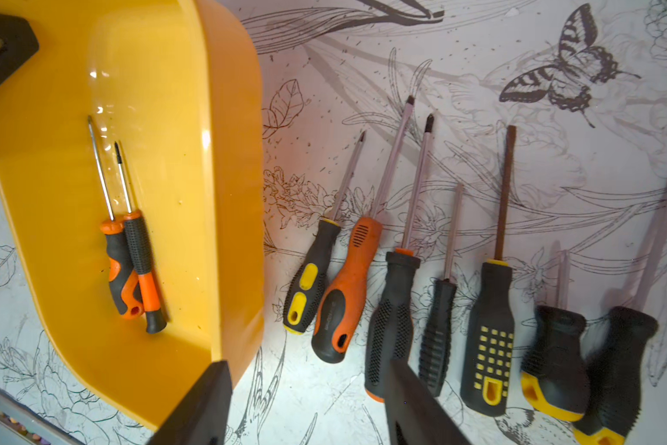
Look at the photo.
- How much should the hand move up or down, in its own frame, to line up with the shallow yellow plastic storage box @ column 144, row 52, in cm? Just the number. Positive means up.
= 9.0
- Please report the distance between the fingertips and the thick screwdriver @ column 306, row 290. Answer in cm. Just the number.
= 12.0
- Report the depth value at the slim orange-and-black-handled screwdriver @ column 124, row 285. Answer in cm. Just the number.
= 23.1
- What's the lateral misalignment of the slim orange-and-black-handled screwdriver @ column 124, row 285 relative to the jaws, in cm? Just the number. Positive means right.
= -14.6
- Should you shift left or right to be lined up with the shallow yellow plastic storage box @ column 144, row 52?
= left
